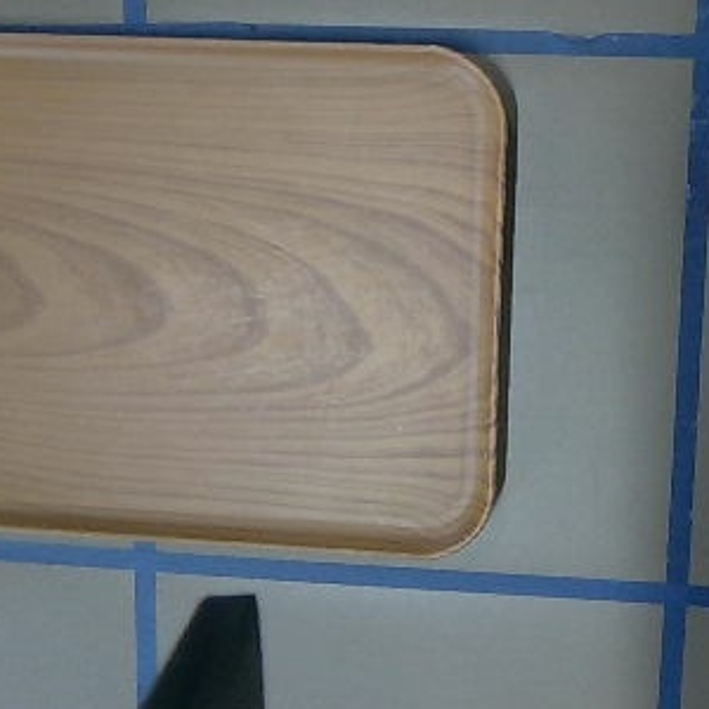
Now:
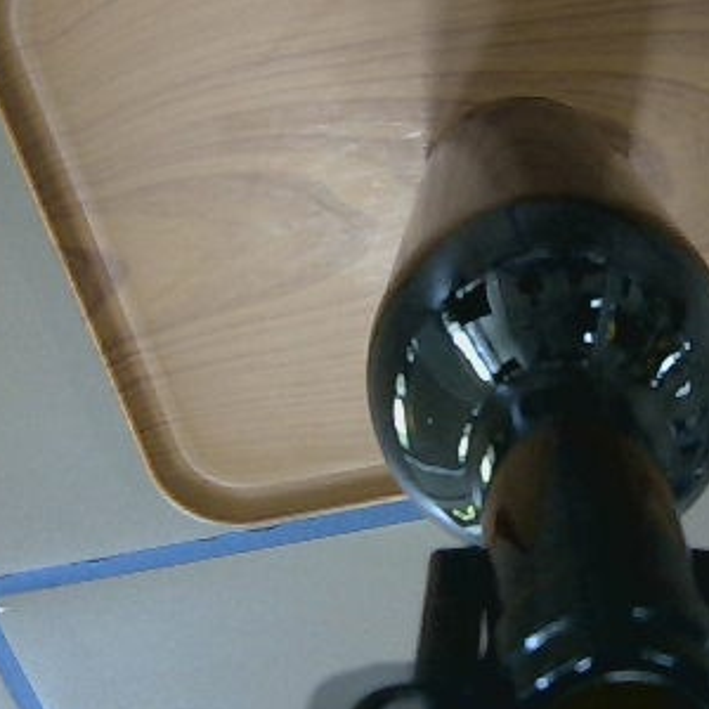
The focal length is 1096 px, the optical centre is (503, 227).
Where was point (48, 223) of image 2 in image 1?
out of view
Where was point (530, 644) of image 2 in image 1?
moved
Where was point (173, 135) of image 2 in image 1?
out of view
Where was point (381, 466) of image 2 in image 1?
out of view
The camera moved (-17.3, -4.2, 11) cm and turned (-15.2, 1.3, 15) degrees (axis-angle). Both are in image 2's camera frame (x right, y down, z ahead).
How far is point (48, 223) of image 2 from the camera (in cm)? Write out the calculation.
In image 1: out of view, so can't triangulate
Depth by eye ≈ 36.6 cm
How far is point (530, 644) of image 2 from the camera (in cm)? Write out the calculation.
In image 1: it moved, so can't triangulate
Depth by eye ≈ 12.3 cm
